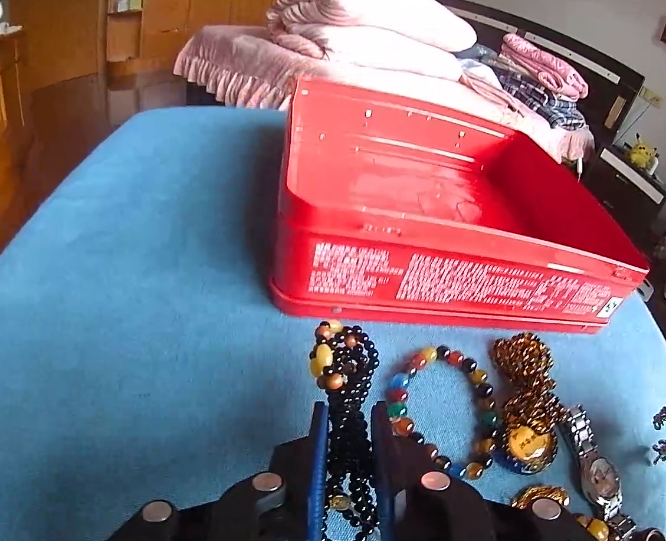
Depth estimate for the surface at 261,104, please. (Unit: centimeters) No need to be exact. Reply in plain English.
The surface at 261,104 has a depth from the camera of 114 centimeters.
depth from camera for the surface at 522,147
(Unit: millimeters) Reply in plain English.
The surface at 522,147 lies at roughly 346 millimeters from the camera.
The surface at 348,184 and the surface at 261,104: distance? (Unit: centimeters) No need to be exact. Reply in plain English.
The distance separating the surface at 348,184 and the surface at 261,104 is roughly 102 centimeters.
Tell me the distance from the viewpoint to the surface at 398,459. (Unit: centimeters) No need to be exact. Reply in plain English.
The surface at 398,459 appears at a camera distance of 8 centimeters.
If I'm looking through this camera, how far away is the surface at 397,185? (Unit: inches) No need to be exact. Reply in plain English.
From where the picture was taken, the surface at 397,185 is about 12 inches away.
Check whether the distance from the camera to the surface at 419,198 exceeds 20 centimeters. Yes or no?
yes
